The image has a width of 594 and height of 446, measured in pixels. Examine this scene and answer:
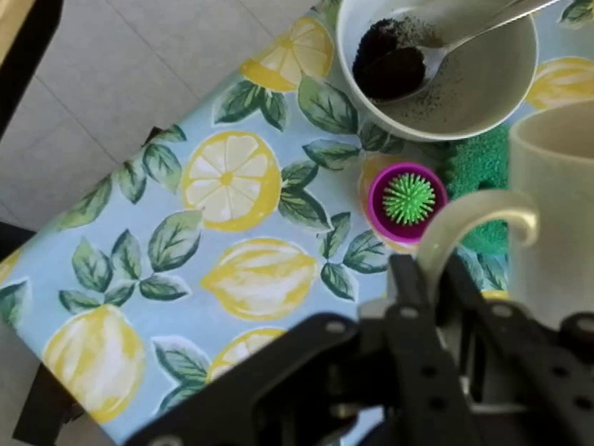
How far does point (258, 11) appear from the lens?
4.087ft

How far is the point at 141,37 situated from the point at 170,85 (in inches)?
5.20

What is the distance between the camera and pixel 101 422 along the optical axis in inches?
14.82

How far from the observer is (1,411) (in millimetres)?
1074

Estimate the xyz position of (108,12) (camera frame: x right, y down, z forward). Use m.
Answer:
(-0.427, -0.478, 1.229)

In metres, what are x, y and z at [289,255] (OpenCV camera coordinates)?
(-0.006, 0.025, 0.399)

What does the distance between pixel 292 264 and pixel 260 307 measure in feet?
0.132

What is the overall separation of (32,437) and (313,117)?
2.823 feet

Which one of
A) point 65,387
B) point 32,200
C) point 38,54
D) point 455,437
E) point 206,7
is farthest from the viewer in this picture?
point 206,7

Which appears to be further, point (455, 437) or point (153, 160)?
point (153, 160)

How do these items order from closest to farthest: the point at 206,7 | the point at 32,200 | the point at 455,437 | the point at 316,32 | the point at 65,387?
the point at 455,437, the point at 65,387, the point at 316,32, the point at 32,200, the point at 206,7

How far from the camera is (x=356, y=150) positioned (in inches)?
16.28

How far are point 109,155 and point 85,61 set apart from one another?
22.4 cm

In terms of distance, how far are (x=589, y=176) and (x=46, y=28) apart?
1.627ft

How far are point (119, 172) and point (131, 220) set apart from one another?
1.52 inches

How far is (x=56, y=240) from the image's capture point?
392mm

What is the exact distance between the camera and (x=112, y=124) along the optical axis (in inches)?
46.93

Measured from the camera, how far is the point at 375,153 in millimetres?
414

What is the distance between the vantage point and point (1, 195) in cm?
115.7

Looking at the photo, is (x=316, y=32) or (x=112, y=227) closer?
(x=112, y=227)

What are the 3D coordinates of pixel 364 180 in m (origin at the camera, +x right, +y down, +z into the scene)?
(0.053, -0.034, 0.412)

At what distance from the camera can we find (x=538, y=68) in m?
0.436

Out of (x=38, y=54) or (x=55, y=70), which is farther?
(x=55, y=70)
